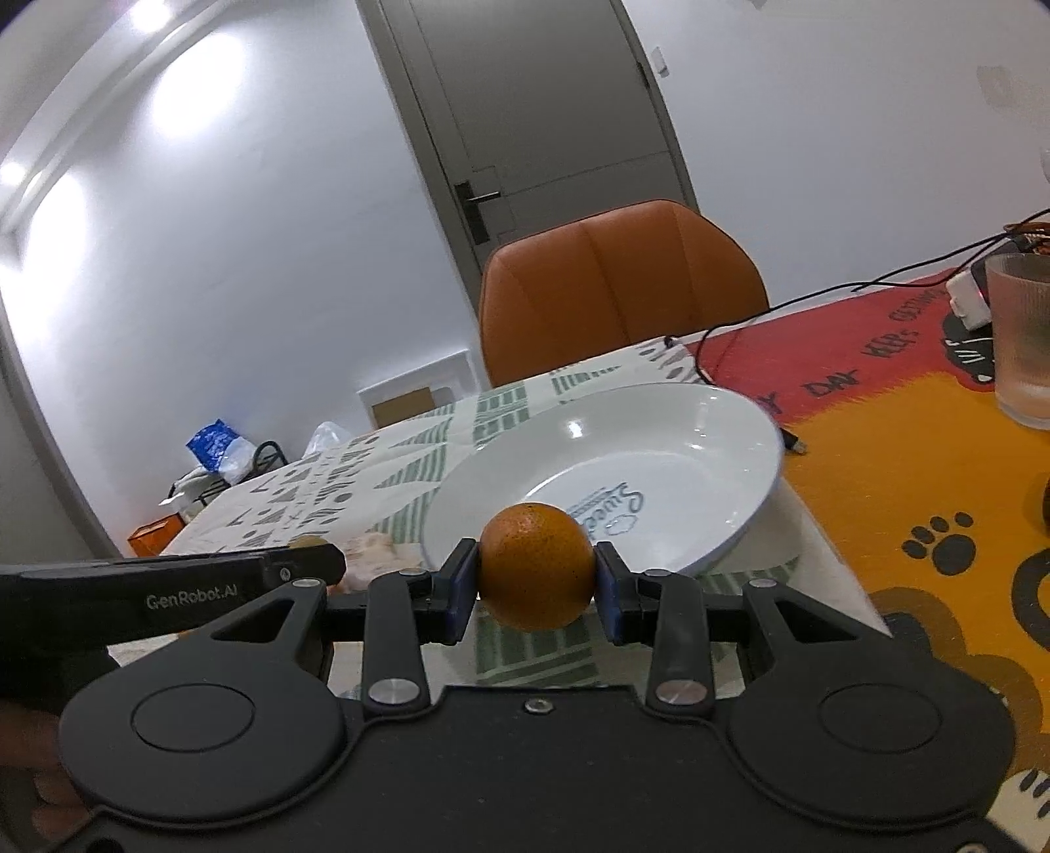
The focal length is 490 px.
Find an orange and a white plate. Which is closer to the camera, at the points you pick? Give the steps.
Orange: pixel (537, 558), depth ≈ 12.1 cm
White plate: pixel (665, 472), depth ≈ 30.1 cm
Depths: 12.1 < 30.1
Answer: orange
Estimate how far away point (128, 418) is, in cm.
183.5
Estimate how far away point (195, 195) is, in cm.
147.5
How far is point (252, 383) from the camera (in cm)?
181.4
